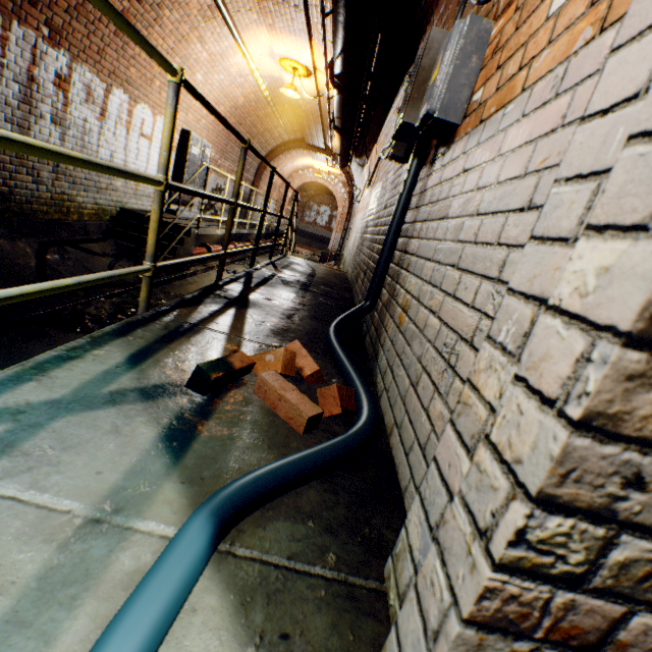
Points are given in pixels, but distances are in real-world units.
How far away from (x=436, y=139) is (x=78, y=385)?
2.00 m

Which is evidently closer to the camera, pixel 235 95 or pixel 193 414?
pixel 193 414

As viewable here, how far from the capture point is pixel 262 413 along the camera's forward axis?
1286mm

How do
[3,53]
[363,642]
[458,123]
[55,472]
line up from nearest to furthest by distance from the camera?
1. [363,642]
2. [55,472]
3. [458,123]
4. [3,53]

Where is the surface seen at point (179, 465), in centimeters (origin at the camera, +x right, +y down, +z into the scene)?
(-42, 40, 93)

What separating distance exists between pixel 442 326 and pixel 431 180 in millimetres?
1099

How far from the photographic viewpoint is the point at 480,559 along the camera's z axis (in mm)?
397

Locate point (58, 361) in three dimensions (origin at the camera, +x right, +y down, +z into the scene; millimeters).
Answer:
(-1005, 132, 1225)

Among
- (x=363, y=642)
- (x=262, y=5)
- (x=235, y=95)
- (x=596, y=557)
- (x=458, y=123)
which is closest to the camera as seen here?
(x=596, y=557)

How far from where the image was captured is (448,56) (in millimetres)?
1444

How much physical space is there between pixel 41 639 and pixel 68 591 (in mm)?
72

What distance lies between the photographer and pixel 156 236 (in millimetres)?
1770

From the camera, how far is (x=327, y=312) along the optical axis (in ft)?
10.3

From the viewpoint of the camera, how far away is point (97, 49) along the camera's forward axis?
15.3 feet

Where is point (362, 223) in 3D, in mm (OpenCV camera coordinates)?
(719, -2035, 6480)

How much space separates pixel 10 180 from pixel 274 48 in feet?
17.4

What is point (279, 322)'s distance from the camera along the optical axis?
7.97ft

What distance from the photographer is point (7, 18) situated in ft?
11.6

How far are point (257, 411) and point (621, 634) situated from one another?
109 centimetres

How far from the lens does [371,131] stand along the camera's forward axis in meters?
6.52

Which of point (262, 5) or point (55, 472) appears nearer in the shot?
point (55, 472)

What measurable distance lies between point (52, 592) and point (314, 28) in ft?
24.6

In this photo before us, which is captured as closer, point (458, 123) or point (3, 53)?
point (458, 123)
